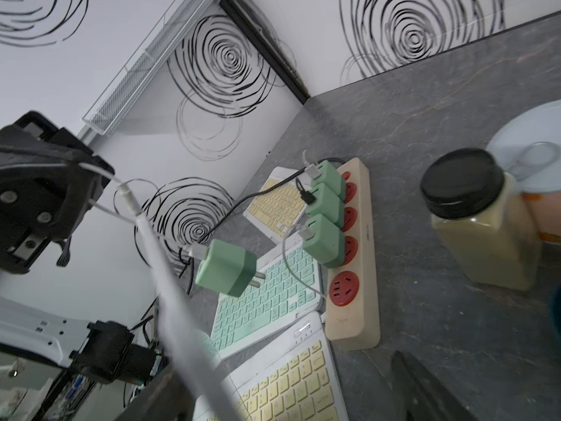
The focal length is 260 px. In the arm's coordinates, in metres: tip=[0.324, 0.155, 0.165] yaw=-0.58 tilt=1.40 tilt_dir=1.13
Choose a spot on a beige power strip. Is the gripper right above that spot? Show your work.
Beige power strip: at (356, 320)
Going straight down, the gripper lands: below the image
Offset right in the image ≈ -0.033 m
Offset up in the image ≈ 0.091 m
Image right, in the arm's axes = (cos(yaw), sin(yaw)) = (cos(-0.58), sin(-0.58)) = (0.836, -0.548)
Image up, in the arm's axes = (-sin(yaw), cos(yaw)) = (0.548, 0.836)
Move = offset right × image right + offset up × image up = -0.033 × (0.836, -0.548) + 0.091 × (0.548, 0.836) = (0.022, 0.094) m
New position = tip + move = (0.324, 0.155) + (0.022, 0.094) = (0.346, 0.249) m
Length of the move = √(0.022² + 0.094²) = 0.097 m
Lined up (within 0.02 m)? 0.097 ≥ 0.02, so no
